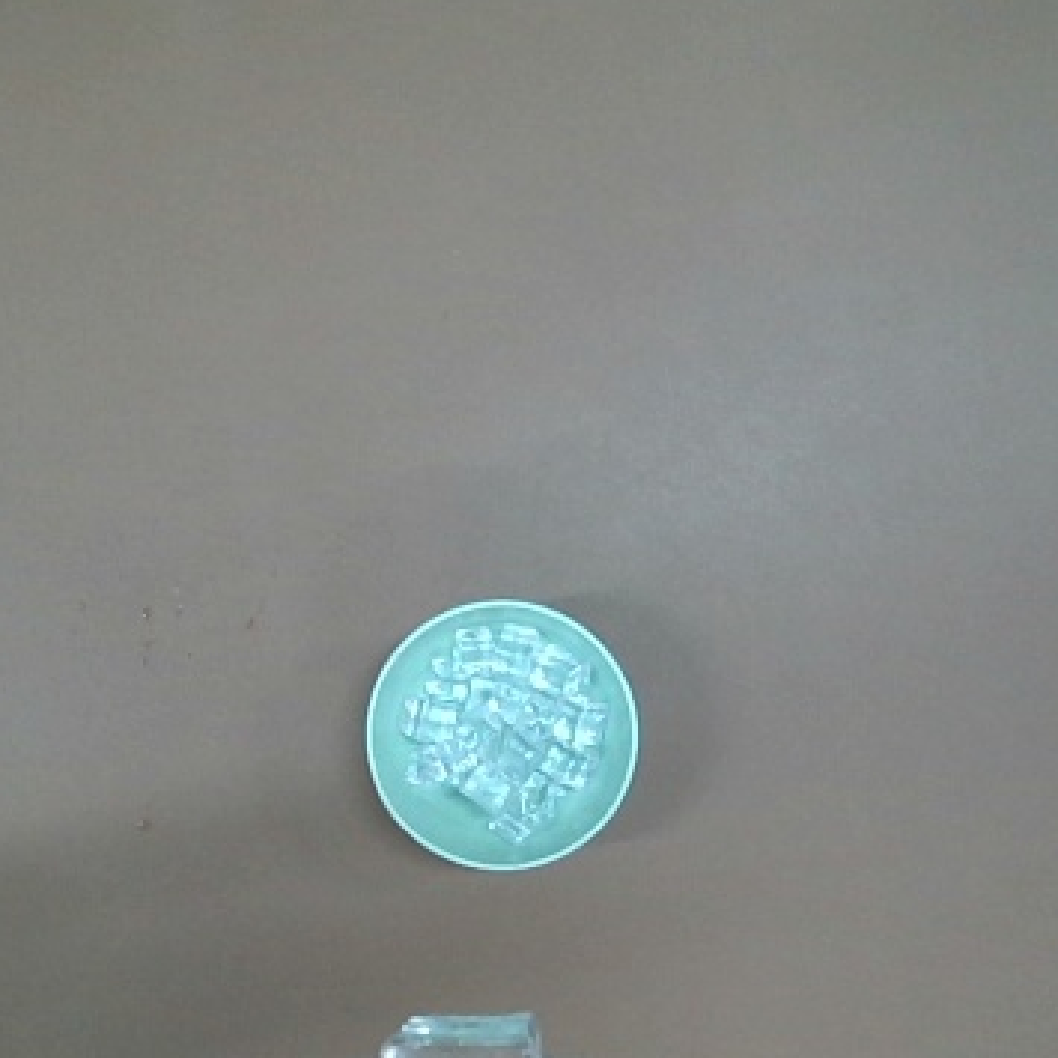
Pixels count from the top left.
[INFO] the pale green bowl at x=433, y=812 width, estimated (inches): 5.3
